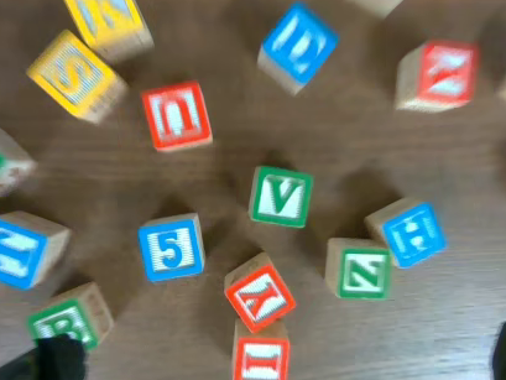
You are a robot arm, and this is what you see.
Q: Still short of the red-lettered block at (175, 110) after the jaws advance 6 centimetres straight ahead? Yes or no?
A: yes
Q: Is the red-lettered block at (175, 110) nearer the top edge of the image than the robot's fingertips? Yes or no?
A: yes
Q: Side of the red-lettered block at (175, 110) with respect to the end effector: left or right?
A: left
